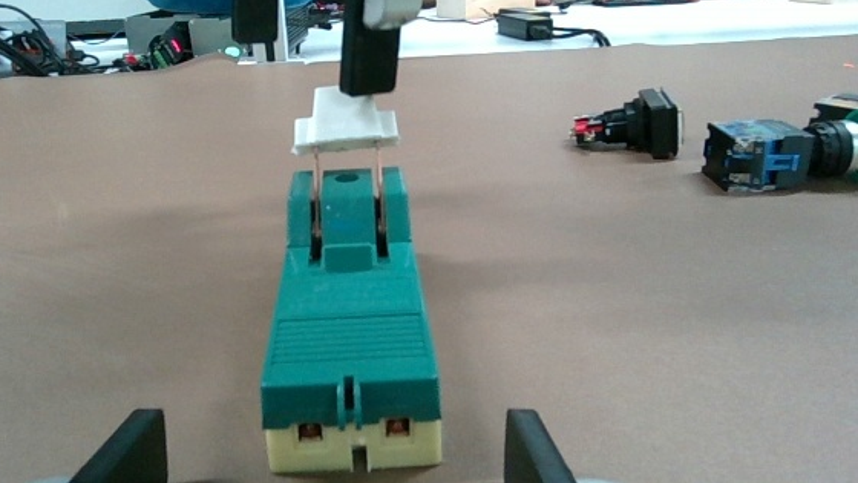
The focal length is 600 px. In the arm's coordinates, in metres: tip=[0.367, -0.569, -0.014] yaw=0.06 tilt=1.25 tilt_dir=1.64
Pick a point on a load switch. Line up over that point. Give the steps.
Load switch: at (350, 324)
Spot straight below the gripper: (335, 445)
Offset right in the picture ~ 0.005 m
Offset up in the picture ~ 0.008 m
Picture right, in the arm's axes = (cos(yaw), sin(yaw)) = (cos(0.06), sin(0.06)) = (0.998, 0.060)
Picture up, in the arm's axes = (-sin(yaw), cos(yaw)) = (-0.060, 0.998)
Move = offset right * picture right + offset up * picture up = 0.005 * (0.998, 0.060) + 0.008 * (-0.060, 0.998) = (0.005, 0.008) m
Goal = tip + move = (0.367, -0.569) + (0.005, 0.008) = (0.372, -0.561) m
Length of the move = sqrt(0.005**2 + 0.008**2) = 0.009 m
Lined up before moving (within 0.02 m)? 0.009 < 0.02, so yes
